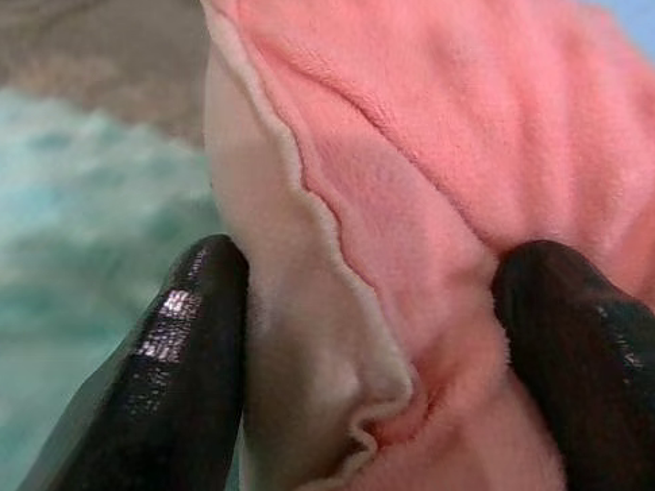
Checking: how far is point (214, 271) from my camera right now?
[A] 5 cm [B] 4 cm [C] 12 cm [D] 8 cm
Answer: D
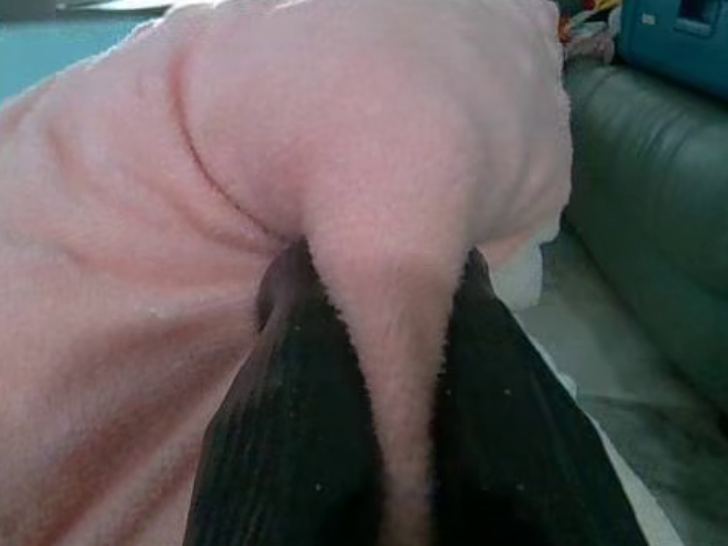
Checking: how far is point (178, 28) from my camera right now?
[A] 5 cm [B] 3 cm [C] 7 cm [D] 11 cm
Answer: D
